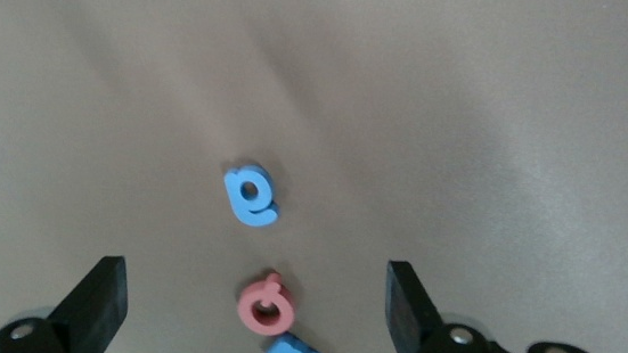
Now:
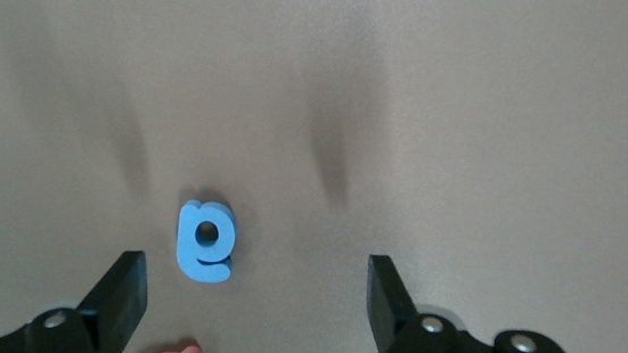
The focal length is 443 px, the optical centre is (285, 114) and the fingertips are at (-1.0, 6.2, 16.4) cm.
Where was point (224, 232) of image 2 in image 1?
[262, 187]
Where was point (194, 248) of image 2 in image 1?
[243, 203]
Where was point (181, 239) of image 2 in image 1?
[232, 199]
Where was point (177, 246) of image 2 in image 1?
[231, 205]
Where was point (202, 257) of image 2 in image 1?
[252, 208]
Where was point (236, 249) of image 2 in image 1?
[276, 196]
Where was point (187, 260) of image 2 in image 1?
[241, 212]
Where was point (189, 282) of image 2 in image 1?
[250, 228]
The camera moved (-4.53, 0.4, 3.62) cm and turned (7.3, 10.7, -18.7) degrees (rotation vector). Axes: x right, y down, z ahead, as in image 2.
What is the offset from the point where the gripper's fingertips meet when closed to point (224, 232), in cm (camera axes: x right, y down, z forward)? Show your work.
In image 1: (262, 187)
Lens distortion: small
With the camera's turn undone = (262, 187) rotated by (-7.3, -10.7, 18.7) degrees = (143, 223)
Parallax in x = 143 - 224 = -81 px
Pixels from centre = 143 - 285 = -142 px
Depth = (focal length × move right - pixels from centre × move ahead) / parallax = (443 × (-4.53) - (-142) × 3.62) / (-81) = (-2006.79 - (-514.04)) / (-81) = -1492.75 / (-81) = 18.4 cm
Right of the camera = (x - centre x) × depth / focal length = (224 - 285) × 18.4 / 443 = -2.5 cm
Down from the camera = (y - centre y) × depth / focal length = (232 - 114) × 18.4 / 443 = 4.9 cm
From the fingertips = (right, down, depth) - fingertips = (-2.5, 4.9, 18.4) - (-1.0, 6.2, 16.4) = (-1.5, -1.3, 2.0) cm
Would the fingertips close on that exact spot? no
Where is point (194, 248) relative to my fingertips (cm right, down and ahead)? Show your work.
In image 1: (243, 203)
Lens distortion: small
With the camera's turn undone = (243, 203) rotated by (-7.3, -10.7, 18.7) degrees = (117, 234)
Parallax in x = 117 - 194 = -77 px
Pixels from centre = 117 - 285 = -168 px
Depth = (focal length × move right - pixels from centre × move ahead) / parallax = (443 × (-4.53) - (-168) × 3.62) / (-77) = (-2006.79 - (-608.16)) / (-77) = -1398.63 / (-77) = 18.2 cm
Right of the camera = (x - centre x) × depth / focal length = (194 - 285) × 18.2 / 443 = -3.7 cm
Down from the camera = (y - centre y) × depth / focal length = (248 - 114) × 18.2 / 443 = 5.5 cm
From the fingertips = (right, down, depth) - fingertips = (-3.7, 5.5, 18.2) - (-1.0, 6.2, 16.4) = (-2.7, -0.7, 1.8) cm
Would the fingertips close on that exact spot? no
